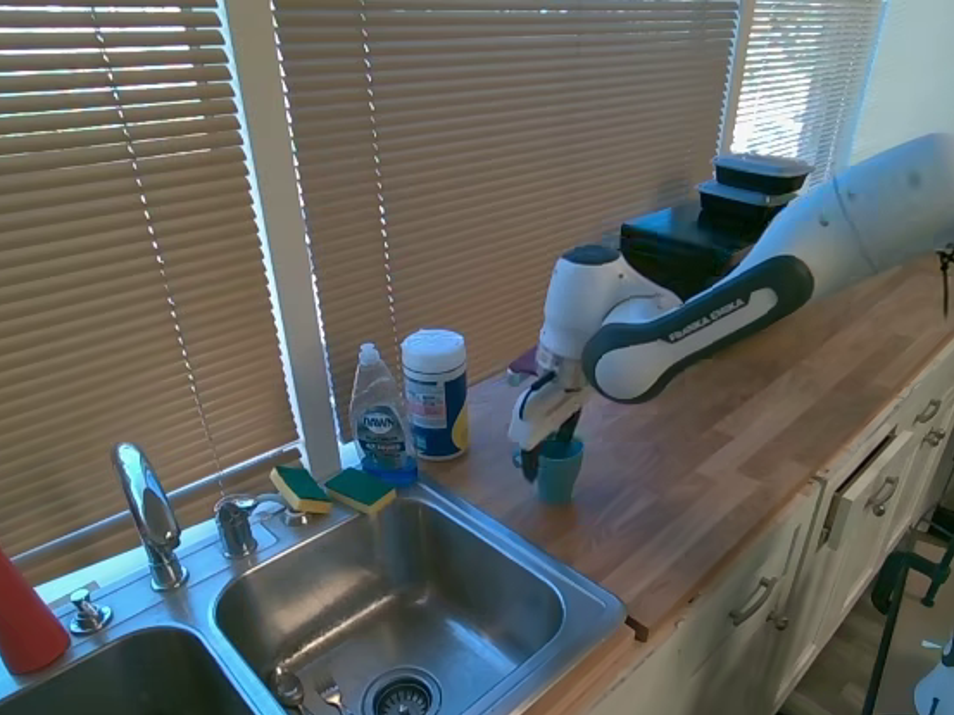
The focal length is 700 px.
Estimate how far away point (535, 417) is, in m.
0.896
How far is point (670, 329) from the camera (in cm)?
73.5
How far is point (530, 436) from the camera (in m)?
0.911
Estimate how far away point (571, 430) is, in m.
1.053
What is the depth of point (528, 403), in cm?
89.3
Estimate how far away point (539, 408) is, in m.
0.893
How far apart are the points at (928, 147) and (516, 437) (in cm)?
54.0
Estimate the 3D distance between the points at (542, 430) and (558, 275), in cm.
21.1
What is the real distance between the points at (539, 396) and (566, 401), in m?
0.073
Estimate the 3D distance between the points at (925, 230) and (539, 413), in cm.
45.7
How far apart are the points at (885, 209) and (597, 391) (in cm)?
33.0
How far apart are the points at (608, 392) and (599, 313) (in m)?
0.117
